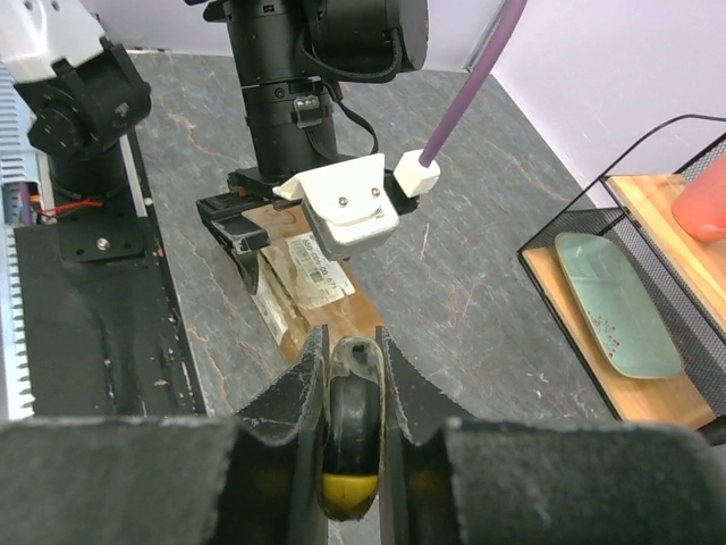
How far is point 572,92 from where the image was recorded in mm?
810

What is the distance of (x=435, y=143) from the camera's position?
22.0 cm

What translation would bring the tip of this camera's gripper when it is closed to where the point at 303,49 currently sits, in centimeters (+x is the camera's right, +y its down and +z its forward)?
(-3.1, -14.8, 10.1)

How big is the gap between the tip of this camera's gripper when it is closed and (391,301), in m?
0.366

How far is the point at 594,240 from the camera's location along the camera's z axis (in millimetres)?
653

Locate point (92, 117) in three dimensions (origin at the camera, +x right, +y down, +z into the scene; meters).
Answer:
(-0.211, -0.123, 0.345)

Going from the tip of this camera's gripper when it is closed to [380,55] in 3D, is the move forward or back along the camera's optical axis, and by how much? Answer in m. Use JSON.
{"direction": "forward", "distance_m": 0.092}

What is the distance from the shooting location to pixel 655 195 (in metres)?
0.514

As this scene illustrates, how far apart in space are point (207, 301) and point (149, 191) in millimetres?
150

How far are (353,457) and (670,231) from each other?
1.731 feet

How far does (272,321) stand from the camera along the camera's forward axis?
0.416 m

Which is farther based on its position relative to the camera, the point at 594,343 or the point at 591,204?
the point at 591,204

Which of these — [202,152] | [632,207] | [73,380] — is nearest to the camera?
[73,380]

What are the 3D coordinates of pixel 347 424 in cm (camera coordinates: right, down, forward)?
(-0.3, 3.1, 9.1)

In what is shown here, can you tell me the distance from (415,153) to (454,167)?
0.491 metres

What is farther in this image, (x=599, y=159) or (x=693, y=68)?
(x=599, y=159)

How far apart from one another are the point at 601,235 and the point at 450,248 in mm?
261

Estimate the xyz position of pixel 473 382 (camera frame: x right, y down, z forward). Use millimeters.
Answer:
(125, 120, 490)

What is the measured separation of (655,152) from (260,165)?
2.252ft

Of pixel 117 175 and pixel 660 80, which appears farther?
pixel 660 80

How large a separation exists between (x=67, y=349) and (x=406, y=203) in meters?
0.312

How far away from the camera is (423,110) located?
2.483 feet

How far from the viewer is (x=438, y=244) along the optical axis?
1.934ft

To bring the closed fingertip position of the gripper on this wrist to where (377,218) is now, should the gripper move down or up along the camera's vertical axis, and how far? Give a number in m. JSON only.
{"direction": "up", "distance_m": 0.050}

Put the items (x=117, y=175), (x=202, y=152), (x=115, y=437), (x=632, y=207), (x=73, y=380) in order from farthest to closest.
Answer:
(x=202, y=152), (x=632, y=207), (x=117, y=175), (x=73, y=380), (x=115, y=437)

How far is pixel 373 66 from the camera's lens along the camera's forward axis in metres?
0.252

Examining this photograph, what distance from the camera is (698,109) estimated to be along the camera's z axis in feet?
2.135
